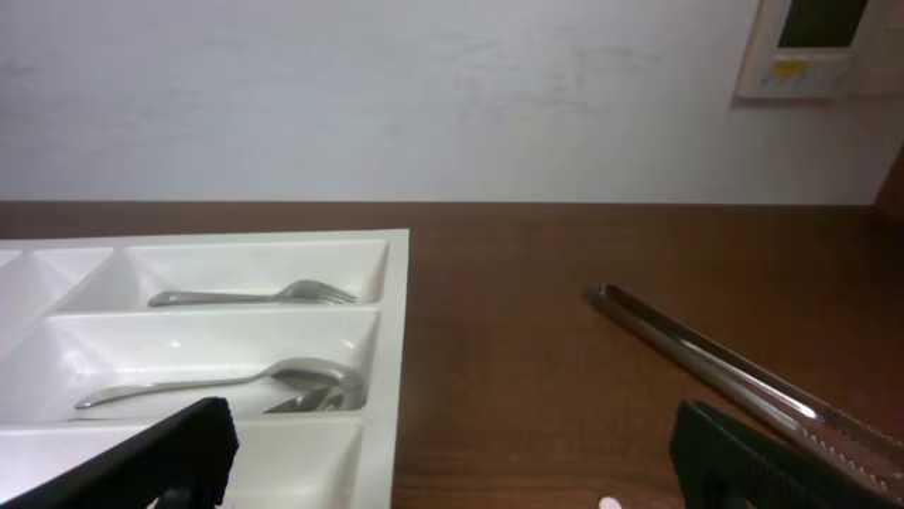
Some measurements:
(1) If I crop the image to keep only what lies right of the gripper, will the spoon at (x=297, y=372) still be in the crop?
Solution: No.
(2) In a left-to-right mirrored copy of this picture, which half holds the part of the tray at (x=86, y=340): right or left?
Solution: Right.
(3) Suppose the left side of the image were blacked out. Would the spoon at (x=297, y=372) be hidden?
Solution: Yes.
